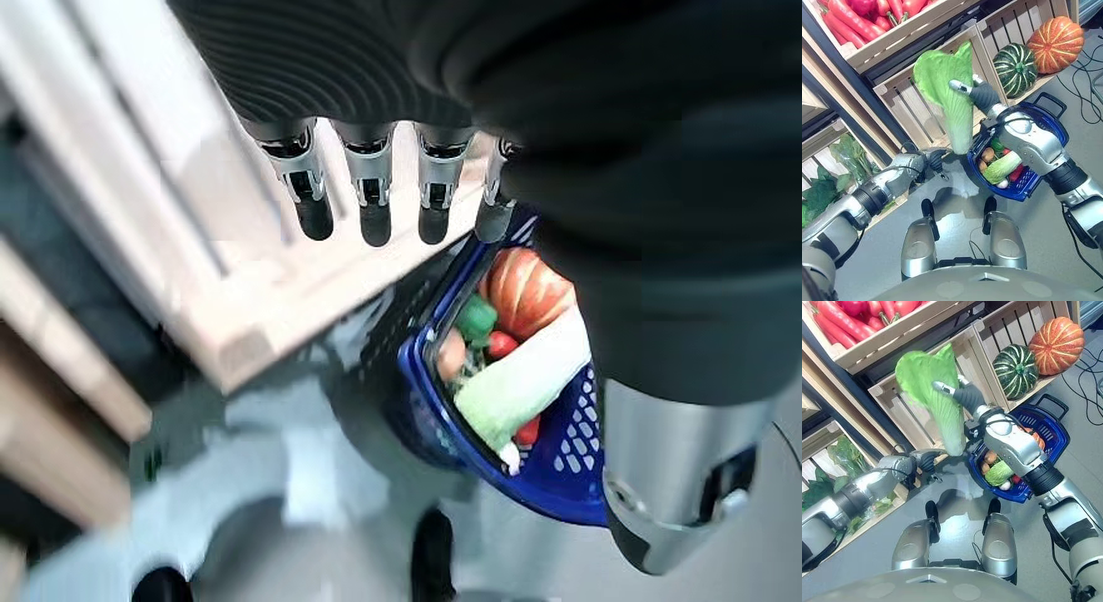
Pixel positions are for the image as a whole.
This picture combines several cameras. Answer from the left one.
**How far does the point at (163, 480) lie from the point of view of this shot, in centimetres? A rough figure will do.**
That's 61 centimetres.

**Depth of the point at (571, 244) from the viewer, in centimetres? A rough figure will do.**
Maybe 7 centimetres.

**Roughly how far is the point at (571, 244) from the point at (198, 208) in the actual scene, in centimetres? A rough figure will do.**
Looks like 38 centimetres.

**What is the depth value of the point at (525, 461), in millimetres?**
573 millimetres, roughly.

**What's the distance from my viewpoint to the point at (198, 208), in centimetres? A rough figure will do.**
The depth is 36 centimetres.

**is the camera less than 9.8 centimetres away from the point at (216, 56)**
Yes

